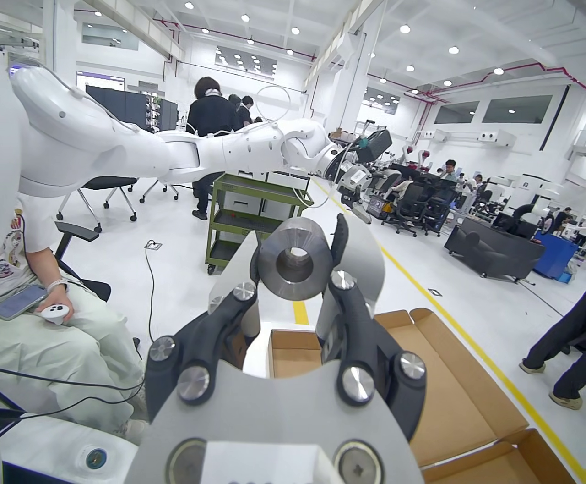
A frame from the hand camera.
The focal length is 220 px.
Prompt: Could you check which is nearer to the camera, the spot at (511, 120) or the spot at (293, 56)?
Response: the spot at (511, 120)

Prompt: ok so the spot at (84, 411) and the spot at (484, 291), which one is further away from the camera in this shot
Response: the spot at (484, 291)

Prompt: Along the viewing direction, how far away is the spot at (84, 107)? A rough figure will do. Spell it out.
Response: twenty-four centimetres

Prompt: Looking at this photo, would you say the spot at (453, 138) is nearer to the camera than the spot at (431, 11)? Return a boolean.
Response: false

